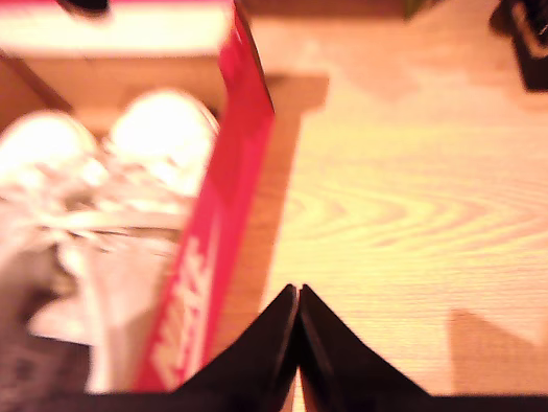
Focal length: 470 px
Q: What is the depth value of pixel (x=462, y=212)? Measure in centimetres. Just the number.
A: 29.8
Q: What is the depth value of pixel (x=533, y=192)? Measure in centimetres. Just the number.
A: 29.5
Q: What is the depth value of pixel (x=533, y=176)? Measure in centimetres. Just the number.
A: 30.1
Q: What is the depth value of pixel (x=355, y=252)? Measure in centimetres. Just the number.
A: 30.0
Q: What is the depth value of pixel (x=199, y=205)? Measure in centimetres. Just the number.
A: 24.8
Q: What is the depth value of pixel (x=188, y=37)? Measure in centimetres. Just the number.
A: 31.4
